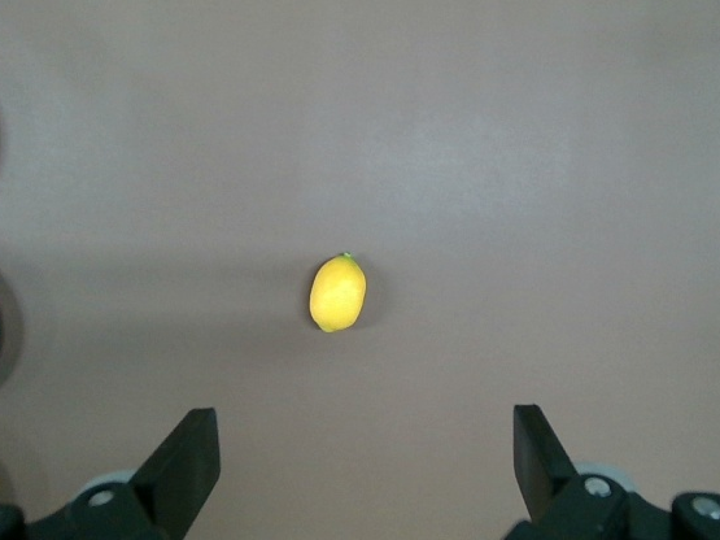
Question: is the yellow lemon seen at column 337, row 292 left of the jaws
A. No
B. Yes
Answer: B. Yes

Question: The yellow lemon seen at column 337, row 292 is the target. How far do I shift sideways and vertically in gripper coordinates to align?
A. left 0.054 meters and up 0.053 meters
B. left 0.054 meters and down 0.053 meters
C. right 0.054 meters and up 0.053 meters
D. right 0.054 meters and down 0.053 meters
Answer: B. left 0.054 meters and down 0.053 meters

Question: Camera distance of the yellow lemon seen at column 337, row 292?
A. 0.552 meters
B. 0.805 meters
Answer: A. 0.552 meters

